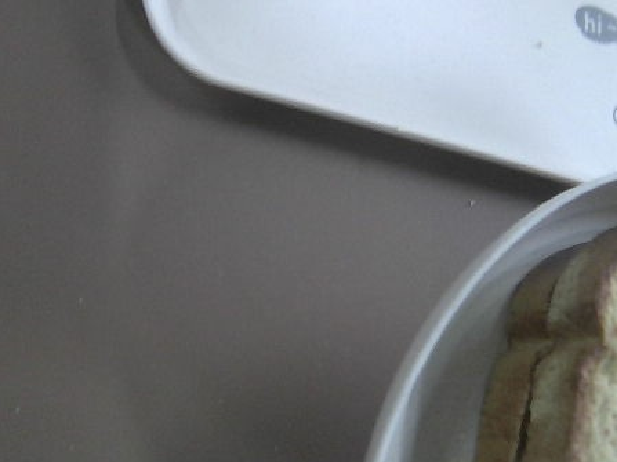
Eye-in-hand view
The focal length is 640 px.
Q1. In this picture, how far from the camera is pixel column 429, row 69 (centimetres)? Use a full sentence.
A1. The distance between the lens and pixel column 429, row 69 is 26.4cm.

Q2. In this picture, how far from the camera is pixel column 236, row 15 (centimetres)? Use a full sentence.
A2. The distance between the lens and pixel column 236, row 15 is 23.9cm.

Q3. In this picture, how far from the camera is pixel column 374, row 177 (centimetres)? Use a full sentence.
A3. The distance between the lens and pixel column 374, row 177 is 25.7cm.

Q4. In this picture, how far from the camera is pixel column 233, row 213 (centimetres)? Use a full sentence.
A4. The distance between the lens and pixel column 233, row 213 is 23.8cm.

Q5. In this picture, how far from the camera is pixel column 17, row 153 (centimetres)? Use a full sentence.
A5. The distance between the lens and pixel column 17, row 153 is 21.5cm.

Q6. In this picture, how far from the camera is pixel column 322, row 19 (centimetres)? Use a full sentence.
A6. The distance between the lens and pixel column 322, row 19 is 25.0cm.

